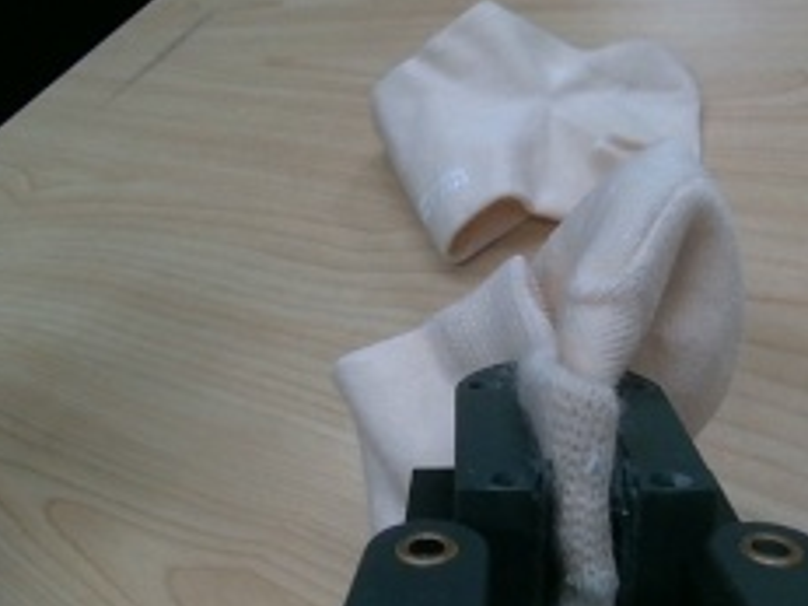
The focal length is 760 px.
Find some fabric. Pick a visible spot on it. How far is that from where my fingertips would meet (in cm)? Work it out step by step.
Where the fingertips would meet: pixel (551, 446), depth ≈ 11.2 cm
Fabric: pixel (515, 113), depth ≈ 23.6 cm
Forward = object depth - fingertip depth = 23.6 - 11.2 = 12.4 cm
Right of the fingertips ≈ -0.1 cm
Down from the fingertips ≈ -9.4 cm
Total distance = sqrt(forward^2 + right^2 + down^2) = sqrt(12.4^2 + (-0.1)^2 + (-9.4)^2) = 15.6 cm
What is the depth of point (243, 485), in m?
0.209
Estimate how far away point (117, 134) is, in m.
0.375
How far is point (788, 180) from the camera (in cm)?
21.7
